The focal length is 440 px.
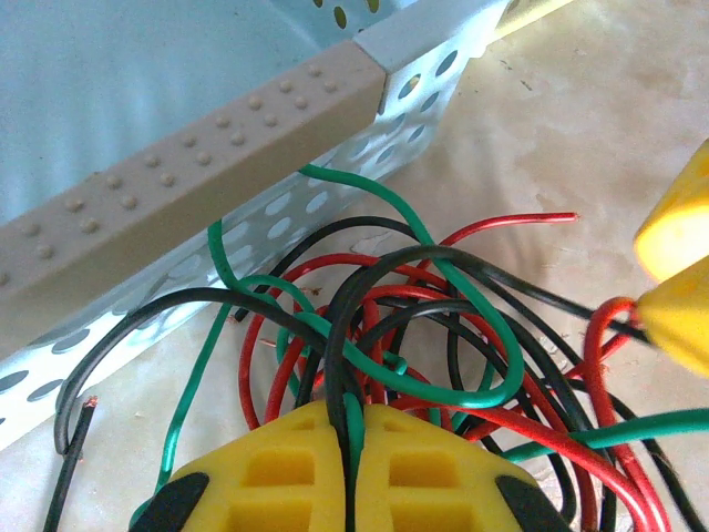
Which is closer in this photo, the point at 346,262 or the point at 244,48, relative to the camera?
the point at 346,262

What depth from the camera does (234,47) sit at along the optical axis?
0.611ft

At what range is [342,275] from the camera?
0.504 ft

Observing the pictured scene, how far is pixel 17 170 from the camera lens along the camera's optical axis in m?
0.155

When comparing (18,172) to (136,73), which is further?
(136,73)

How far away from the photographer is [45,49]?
17.8 centimetres

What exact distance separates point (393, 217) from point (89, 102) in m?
0.128

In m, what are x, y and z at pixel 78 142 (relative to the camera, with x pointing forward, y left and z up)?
(0.162, 0.101, 0.048)

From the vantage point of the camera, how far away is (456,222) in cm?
16.6

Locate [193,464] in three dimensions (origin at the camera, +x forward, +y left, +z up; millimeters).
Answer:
(67, 24, -30)

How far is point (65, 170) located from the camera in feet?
0.516

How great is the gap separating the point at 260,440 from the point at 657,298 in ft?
0.277

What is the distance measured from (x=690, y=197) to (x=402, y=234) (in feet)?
0.279

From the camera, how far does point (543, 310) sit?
0.155 metres

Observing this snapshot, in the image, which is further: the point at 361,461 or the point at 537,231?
the point at 537,231

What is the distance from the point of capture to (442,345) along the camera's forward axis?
0.482ft

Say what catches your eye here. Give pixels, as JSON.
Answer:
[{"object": "cables", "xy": [443, 321]}]

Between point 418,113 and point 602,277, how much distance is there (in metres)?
0.094
